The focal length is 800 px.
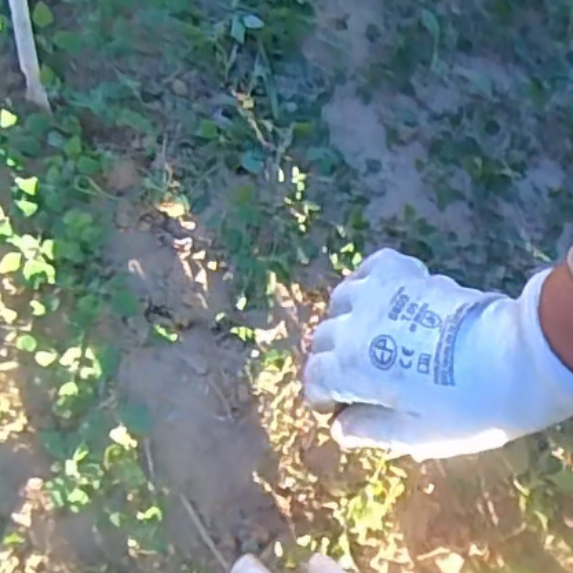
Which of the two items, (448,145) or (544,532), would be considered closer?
(544,532)

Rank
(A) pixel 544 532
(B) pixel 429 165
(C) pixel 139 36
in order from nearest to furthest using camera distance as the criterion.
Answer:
(A) pixel 544 532
(B) pixel 429 165
(C) pixel 139 36

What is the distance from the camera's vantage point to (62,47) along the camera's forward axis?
0.555 meters

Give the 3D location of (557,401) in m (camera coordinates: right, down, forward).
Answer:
(0.116, 0.049, 0.340)

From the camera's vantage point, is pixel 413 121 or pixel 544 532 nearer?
pixel 544 532

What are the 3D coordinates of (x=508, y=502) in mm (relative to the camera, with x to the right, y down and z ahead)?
(126, 122, 450)

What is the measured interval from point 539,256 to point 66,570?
34.3 cm

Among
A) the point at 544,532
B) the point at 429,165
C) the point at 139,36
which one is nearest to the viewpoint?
the point at 544,532

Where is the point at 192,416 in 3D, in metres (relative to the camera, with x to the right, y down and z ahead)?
(-0.056, 0.077, 0.475)

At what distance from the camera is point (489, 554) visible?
1.458 ft

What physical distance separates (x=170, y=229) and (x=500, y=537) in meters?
0.274

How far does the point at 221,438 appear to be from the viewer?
0.466 m

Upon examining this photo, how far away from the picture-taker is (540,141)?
1.717 ft

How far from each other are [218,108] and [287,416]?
208 millimetres

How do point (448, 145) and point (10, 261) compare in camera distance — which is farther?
point (448, 145)

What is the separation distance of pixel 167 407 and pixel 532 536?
0.729ft

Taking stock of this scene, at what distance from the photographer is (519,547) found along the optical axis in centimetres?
44.3

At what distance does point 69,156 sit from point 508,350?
0.305m

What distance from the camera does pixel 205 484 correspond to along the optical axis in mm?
458

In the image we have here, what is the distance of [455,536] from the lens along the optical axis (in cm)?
44.6

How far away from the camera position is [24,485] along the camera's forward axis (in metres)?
0.465

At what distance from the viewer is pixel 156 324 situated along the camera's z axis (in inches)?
19.67

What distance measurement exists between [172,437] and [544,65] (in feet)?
1.150
